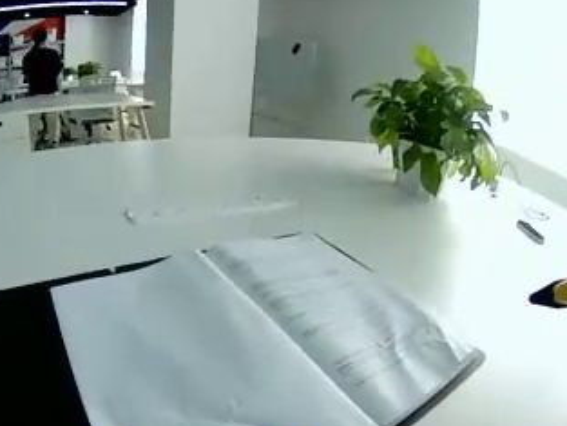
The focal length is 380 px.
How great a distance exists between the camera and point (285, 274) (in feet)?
1.425

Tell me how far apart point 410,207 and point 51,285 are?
0.732m

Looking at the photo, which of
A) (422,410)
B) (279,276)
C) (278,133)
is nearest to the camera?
(422,410)

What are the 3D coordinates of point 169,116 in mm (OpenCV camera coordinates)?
(-846, -766, 2820)

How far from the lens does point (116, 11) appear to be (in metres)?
5.794

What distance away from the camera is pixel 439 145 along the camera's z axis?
2.829ft

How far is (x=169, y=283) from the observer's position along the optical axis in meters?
0.386

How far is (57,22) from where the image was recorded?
5.211m

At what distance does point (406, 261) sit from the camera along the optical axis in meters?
0.560

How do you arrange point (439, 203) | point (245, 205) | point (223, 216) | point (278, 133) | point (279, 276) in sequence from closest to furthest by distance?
point (279, 276)
point (223, 216)
point (245, 205)
point (439, 203)
point (278, 133)

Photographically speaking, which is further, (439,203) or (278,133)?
(278,133)

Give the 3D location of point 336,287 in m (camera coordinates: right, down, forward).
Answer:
(0.062, 0.083, 0.433)

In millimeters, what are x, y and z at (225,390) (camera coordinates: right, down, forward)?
(-40, 133, 264)

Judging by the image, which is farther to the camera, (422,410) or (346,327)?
(346,327)

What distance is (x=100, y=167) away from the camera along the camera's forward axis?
792 mm

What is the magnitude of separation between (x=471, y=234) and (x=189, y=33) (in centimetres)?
259.7

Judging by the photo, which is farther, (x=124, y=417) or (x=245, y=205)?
(x=245, y=205)

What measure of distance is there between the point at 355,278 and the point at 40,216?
476mm

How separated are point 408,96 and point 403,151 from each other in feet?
0.467

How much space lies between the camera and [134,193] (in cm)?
65.2

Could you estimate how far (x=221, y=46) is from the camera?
2864mm

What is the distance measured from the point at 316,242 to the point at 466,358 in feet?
0.896

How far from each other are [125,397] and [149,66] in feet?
10.500
